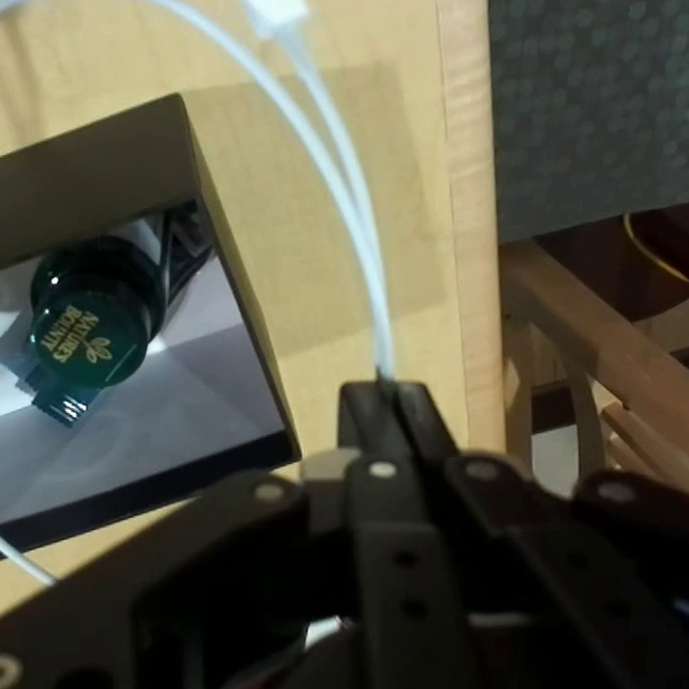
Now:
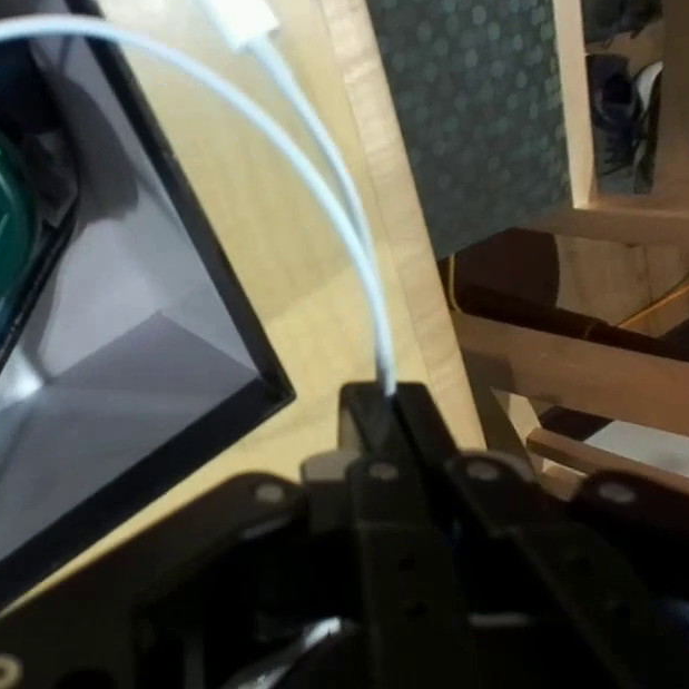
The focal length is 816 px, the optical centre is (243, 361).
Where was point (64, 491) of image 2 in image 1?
[149, 456]
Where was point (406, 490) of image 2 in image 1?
on the gripper
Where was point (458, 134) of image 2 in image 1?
[639, 115]
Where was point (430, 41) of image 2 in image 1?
[640, 20]
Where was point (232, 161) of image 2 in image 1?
[340, 222]
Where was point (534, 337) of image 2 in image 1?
[631, 336]
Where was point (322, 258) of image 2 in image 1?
[396, 300]
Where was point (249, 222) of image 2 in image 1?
[344, 266]
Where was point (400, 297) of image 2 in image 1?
[455, 337]
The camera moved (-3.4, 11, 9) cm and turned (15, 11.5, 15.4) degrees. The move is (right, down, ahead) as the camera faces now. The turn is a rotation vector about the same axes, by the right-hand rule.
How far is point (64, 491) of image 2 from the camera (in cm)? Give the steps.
Same point in image 1: (149, 456)
Lens distortion: small
Corrected for the turn = (149, 456) rotated by (-15, -11.5, -15.4) degrees = (28, 741)
Disparity in y = 741 − 491 = 250 px
Pixels from centre = 741 − 361 = 380 px
Depth = (focal length × move down − pixels from centre × move ahead) / disparity = (816 × 11 − 380 × 9) / 250 = (8976 − 3420) / 250 = 5556 / 250 = 22.2 cm
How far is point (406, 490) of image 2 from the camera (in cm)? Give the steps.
Same point in image 1: it moves with the camera, so can't triangulate
Estimated depth ≈ 12.5 cm
